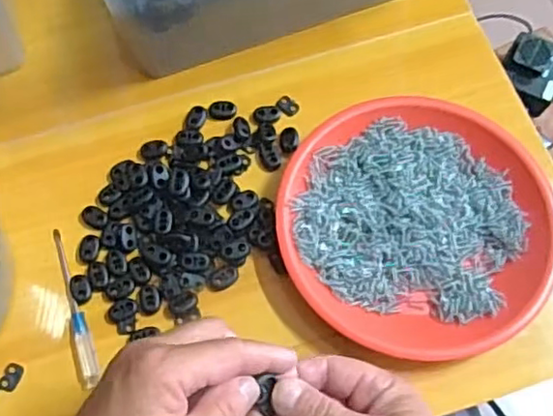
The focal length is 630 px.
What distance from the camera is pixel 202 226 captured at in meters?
0.461

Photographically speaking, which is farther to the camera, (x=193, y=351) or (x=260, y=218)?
(x=260, y=218)

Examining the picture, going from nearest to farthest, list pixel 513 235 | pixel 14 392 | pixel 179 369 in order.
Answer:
pixel 179 369, pixel 14 392, pixel 513 235

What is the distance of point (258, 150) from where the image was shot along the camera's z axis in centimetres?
49.8

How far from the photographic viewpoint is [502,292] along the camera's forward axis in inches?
17.65

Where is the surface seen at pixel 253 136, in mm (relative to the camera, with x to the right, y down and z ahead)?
(-18, -56, 500)

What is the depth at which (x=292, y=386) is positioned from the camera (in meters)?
0.350

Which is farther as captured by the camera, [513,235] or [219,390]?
[513,235]

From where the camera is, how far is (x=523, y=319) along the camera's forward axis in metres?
0.436

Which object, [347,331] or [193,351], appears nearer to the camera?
[193,351]

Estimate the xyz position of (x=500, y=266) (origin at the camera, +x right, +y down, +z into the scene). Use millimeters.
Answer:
(159, 42, 462)

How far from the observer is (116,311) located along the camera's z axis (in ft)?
1.451

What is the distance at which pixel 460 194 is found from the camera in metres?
0.476

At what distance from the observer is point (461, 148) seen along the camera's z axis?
493mm

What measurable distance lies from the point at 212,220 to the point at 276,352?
145 mm

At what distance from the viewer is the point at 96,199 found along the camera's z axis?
0.476 meters

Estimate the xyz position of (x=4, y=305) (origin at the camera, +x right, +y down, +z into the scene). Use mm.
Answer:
(-197, 70, 440)

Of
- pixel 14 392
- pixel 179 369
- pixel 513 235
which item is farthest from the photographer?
pixel 513 235

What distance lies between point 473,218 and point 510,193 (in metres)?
0.035

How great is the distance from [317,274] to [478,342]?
0.116 m

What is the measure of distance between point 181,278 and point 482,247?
221mm

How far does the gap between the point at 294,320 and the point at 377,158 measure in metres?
0.138

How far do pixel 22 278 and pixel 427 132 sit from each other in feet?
1.057
